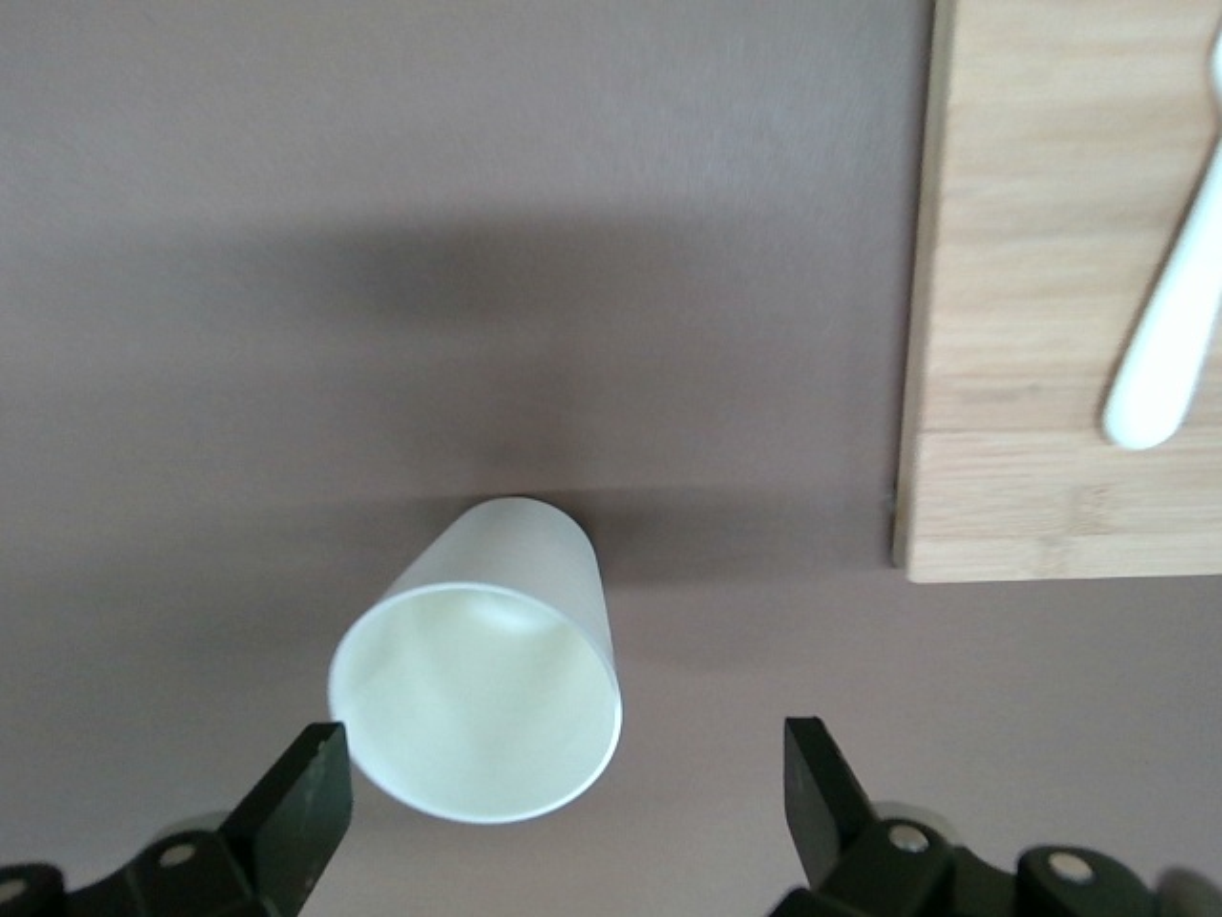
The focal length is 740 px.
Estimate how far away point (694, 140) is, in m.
0.220
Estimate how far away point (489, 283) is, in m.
0.235
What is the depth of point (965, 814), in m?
0.301
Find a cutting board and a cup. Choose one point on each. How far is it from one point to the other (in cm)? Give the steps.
Cutting board: pixel (1072, 125), depth ≈ 20.4 cm
Cup: pixel (472, 688), depth ≈ 23.0 cm
Offset across the image ≈ 23.8 cm
Depth offset = 23.0 − 20.4 = 2.6 cm
Total distance = √(offset across the image² + depth offset²) = √(23.8² + 2.6²) = 23.9 cm
